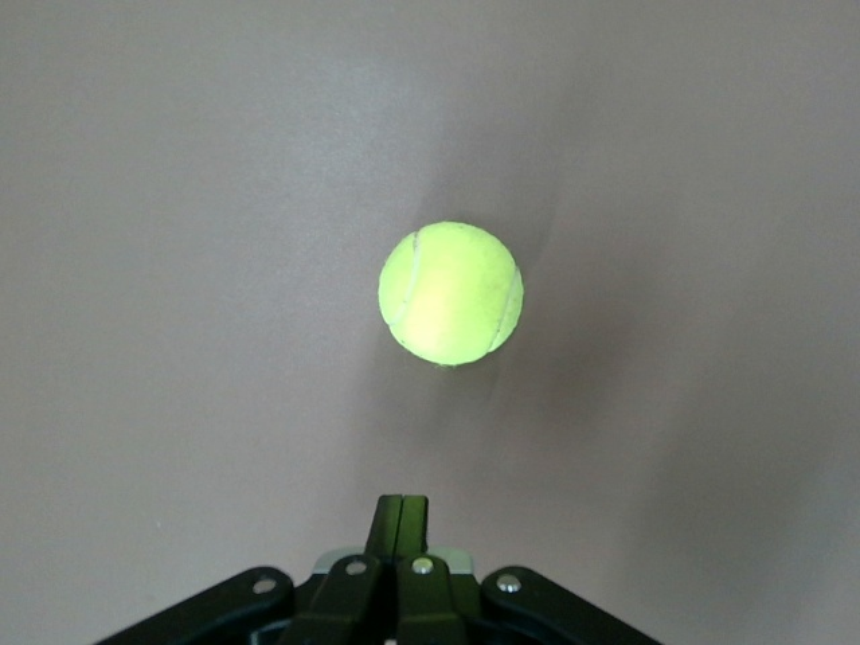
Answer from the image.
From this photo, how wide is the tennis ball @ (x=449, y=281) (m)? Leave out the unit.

0.063

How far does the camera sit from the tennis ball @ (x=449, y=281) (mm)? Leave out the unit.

223

